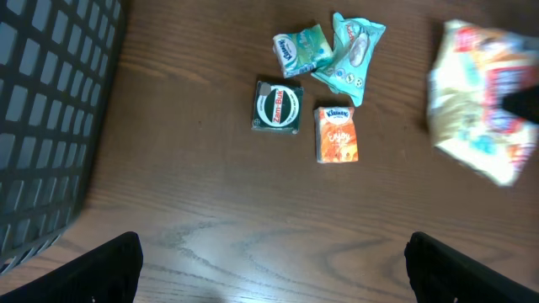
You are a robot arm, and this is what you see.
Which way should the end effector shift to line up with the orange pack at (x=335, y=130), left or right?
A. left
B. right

B

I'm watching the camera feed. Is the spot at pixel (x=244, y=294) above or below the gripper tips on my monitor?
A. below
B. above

A

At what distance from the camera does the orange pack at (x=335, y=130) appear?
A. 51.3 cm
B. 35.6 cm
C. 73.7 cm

B

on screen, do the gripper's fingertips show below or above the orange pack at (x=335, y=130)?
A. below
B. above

A

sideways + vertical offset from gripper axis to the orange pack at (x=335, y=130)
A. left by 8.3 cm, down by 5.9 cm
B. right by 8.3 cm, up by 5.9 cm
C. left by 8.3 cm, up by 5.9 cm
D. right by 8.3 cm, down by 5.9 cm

D

